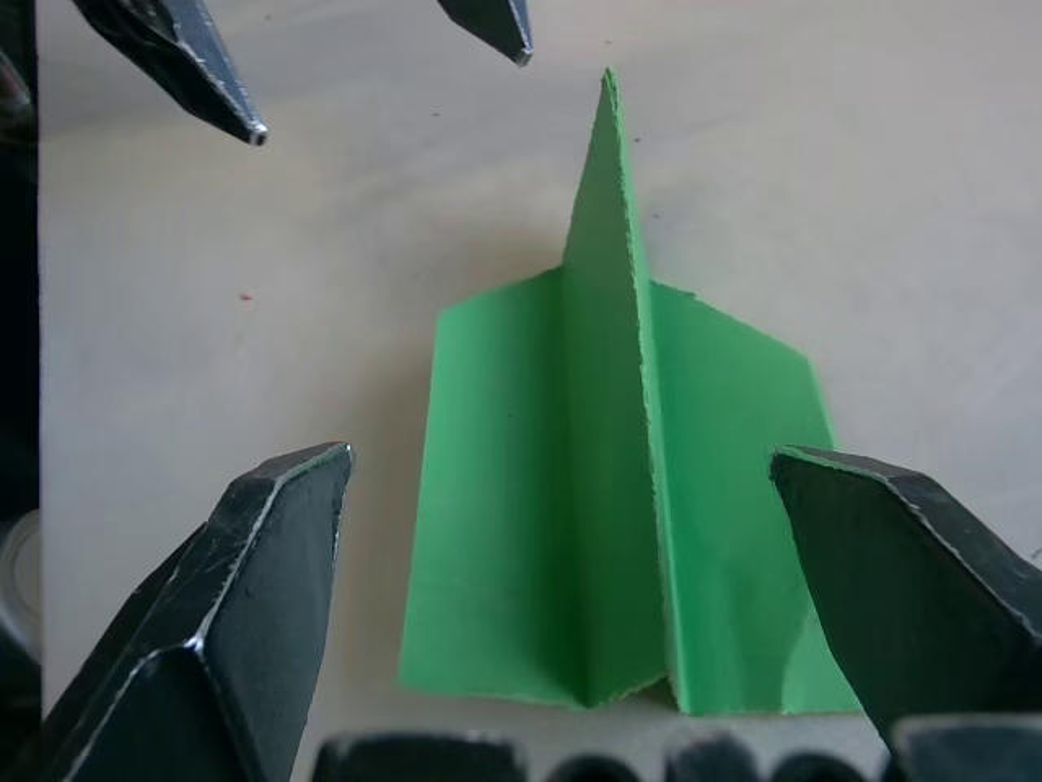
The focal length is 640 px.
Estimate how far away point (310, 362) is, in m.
0.160
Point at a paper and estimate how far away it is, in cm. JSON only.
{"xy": [562, 603], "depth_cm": 12.5}
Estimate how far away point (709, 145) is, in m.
0.187
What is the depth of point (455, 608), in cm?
11.9
